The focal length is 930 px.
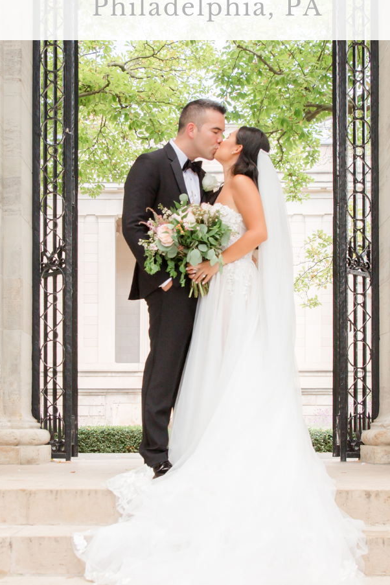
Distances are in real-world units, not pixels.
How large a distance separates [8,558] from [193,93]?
1565cm

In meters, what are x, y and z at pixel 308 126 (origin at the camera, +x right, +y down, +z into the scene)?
(2.26, -3.33, 18.42)

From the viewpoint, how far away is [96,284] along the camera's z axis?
35681mm

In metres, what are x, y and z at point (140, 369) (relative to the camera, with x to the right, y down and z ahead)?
(-1.96, 2.79, 33.68)

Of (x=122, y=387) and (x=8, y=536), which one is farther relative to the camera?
(x=122, y=387)

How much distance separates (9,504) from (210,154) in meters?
2.79

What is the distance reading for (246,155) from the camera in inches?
256

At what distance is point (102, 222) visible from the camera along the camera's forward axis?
1387 inches

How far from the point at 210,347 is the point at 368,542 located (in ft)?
5.42

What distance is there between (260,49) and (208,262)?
450 inches

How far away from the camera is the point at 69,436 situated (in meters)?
10.2

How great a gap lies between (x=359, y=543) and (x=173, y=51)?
52.0 ft

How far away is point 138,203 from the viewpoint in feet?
21.4

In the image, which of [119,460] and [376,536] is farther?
[119,460]

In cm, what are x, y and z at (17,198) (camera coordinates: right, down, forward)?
(-182, -97, 952)

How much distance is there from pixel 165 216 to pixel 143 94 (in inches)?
510

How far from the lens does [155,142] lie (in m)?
19.1

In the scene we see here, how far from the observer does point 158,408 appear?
20.9 feet

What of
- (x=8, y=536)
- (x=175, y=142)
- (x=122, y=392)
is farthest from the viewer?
(x=122, y=392)

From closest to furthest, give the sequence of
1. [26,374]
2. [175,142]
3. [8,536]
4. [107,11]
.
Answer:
[8,536]
[175,142]
[26,374]
[107,11]

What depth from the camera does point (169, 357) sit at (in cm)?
649

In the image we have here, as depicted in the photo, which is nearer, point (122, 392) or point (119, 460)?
point (119, 460)

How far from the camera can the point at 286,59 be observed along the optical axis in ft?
55.0
